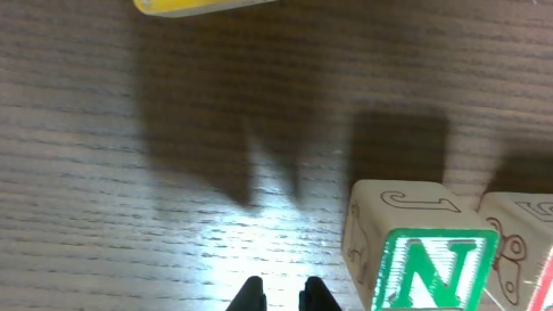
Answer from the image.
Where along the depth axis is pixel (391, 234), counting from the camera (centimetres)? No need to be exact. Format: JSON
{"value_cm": 9}
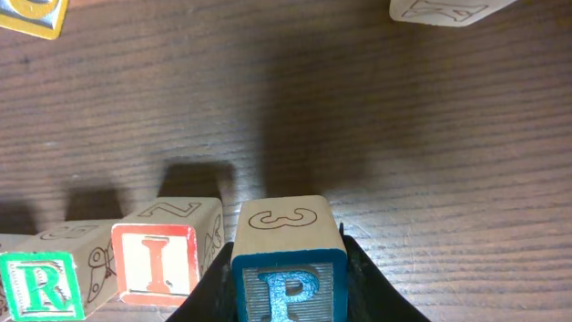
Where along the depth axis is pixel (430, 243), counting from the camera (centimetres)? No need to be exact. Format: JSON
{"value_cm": 12}
